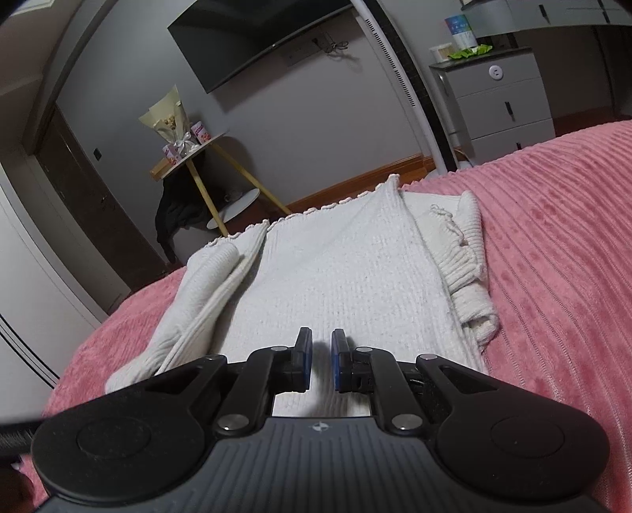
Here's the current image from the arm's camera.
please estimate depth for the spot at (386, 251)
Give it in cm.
It's about 18.3cm away.

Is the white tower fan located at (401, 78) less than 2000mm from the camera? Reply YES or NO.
YES

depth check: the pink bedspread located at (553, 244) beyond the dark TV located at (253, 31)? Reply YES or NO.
NO

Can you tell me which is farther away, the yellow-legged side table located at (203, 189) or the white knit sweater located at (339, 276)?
The yellow-legged side table, by depth.

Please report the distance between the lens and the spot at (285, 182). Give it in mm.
The spot at (285, 182) sits about 1733mm away.

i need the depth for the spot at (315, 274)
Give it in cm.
20.5cm from the camera.

